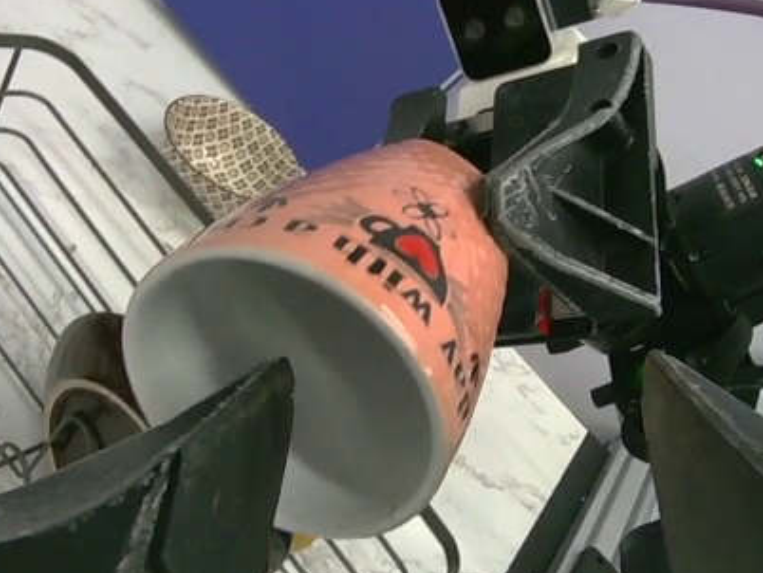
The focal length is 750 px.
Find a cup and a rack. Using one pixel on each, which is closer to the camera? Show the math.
Cup: at (359, 272), depth ≈ 12.2 cm
Rack: at (18, 205), depth ≈ 49.9 cm
Depths: 12.2 < 49.9
Closer: cup
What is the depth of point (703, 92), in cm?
70.1
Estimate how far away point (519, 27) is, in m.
0.296
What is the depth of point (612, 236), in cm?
22.2
